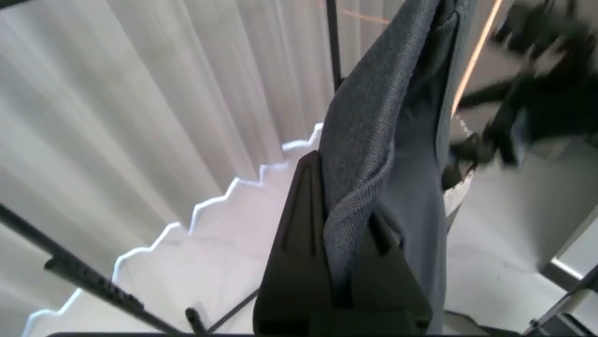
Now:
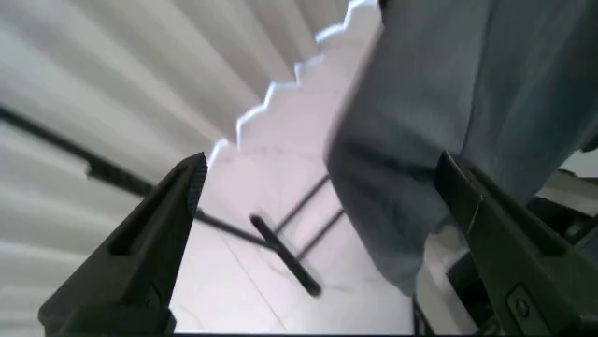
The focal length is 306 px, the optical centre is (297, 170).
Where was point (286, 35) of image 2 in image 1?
[258, 141]
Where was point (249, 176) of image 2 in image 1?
[194, 265]
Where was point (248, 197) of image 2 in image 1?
[189, 288]
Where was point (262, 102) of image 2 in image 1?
[223, 194]
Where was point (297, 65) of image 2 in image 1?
[263, 166]
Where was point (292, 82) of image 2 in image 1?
[255, 181]
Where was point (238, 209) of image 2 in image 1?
[177, 298]
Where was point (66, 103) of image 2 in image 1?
[30, 167]
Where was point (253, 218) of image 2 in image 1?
[189, 313]
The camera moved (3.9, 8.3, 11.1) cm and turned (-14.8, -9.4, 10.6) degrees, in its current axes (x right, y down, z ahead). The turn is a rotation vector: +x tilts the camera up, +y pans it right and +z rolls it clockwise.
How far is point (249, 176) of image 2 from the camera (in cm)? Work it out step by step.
In image 1: (194, 265)
Lens distortion: small
Corrected for the turn = (194, 265) rotated by (14.8, 9.4, -10.6) degrees = (261, 193)
Shift in y = 193 − 176 = 17 px
Pixels from centre = 193 − 170 = 23 px
Depth = (focal length × move down − pixels from centre × move ahead) / shift = (306 × 8.3 − 23 × 11.1) / 17 = (2539.8 − 255.3) / 17 = 2284.5 / 17 = 134.4 cm
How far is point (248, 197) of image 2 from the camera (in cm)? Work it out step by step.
In image 1: (189, 288)
Lens distortion: small
Corrected for the turn = (189, 288) rotated by (14.8, 9.4, -10.6) degrees = (262, 213)
Shift in y = 213 − 197 = 16 px
Pixels from centre = 213 − 170 = 43 px
Depth = (focal length × move down − pixels from centre × move ahead) / shift = (306 × 8.3 − 43 × 11.1) / 16 = (2539.8 − 477.3) / 16 = 2062.5 / 16 = 128.9 cm
